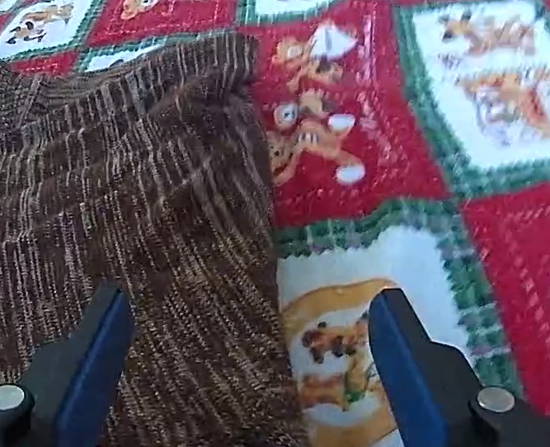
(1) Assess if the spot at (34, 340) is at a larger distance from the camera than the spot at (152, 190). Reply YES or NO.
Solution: NO.
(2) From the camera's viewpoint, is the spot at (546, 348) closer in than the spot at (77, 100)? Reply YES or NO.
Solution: YES.
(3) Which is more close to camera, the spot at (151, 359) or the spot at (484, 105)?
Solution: The spot at (151, 359).
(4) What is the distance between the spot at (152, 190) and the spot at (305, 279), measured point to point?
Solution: ~6.0 cm.
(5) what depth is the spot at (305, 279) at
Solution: ~15.3 cm.
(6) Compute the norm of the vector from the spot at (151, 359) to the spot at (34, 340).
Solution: ~4.1 cm.
